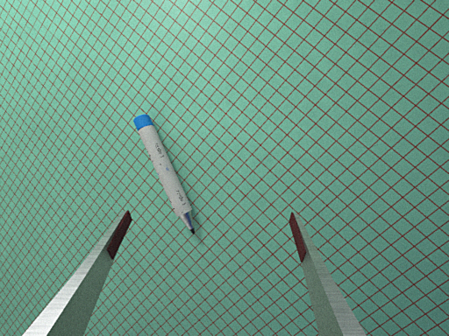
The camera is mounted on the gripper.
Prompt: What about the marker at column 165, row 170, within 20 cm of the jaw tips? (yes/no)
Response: Yes.

